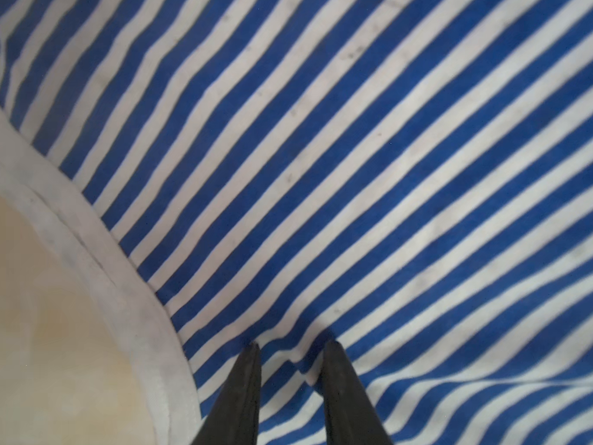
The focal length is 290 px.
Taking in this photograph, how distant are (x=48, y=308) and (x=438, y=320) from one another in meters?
0.141

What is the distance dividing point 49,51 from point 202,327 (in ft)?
0.312

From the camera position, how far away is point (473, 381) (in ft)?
0.316

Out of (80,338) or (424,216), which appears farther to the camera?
(80,338)

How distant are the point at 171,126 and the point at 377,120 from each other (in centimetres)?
5.9

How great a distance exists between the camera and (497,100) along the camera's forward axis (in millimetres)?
69

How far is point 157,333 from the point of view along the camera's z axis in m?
0.110

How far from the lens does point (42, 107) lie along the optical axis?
3.44 inches

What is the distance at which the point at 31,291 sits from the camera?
0.112 metres

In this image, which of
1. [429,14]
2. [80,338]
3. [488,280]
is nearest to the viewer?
[429,14]

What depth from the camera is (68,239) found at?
4.01 inches

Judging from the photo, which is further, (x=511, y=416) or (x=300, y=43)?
(x=511, y=416)

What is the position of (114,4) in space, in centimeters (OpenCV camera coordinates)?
(-5.0, -5.6, 7.4)

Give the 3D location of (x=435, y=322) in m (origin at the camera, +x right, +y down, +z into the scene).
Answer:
(0.042, 0.028, 0.092)

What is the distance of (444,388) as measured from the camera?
0.099m

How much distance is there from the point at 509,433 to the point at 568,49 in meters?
0.105

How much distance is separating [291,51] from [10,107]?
0.308 feet

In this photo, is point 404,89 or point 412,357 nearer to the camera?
point 404,89

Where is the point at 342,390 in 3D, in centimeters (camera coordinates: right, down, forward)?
(1.1, 3.8, 7.5)

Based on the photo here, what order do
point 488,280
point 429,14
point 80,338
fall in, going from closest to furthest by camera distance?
1. point 429,14
2. point 488,280
3. point 80,338

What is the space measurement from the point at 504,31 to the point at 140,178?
10.4cm

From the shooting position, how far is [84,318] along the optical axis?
11.2 cm

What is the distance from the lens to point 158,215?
0.311 ft
